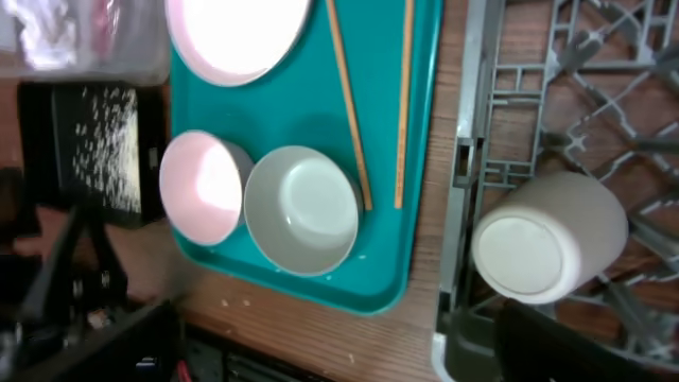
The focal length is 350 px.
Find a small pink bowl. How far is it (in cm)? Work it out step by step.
Position in the image: (206, 166)
Edges: (194, 241), (212, 136)
Span in pixels = sqrt((212 - 194)^2 + (241 - 136)^2) = 107 px
Actual span ≈ 11.7 cm
Depth = focal length * actual span / span in pixels = 350 * 11.7 / 107 = 38.3 cm
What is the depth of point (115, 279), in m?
0.281
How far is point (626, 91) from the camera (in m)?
0.235
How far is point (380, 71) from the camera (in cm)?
31.0
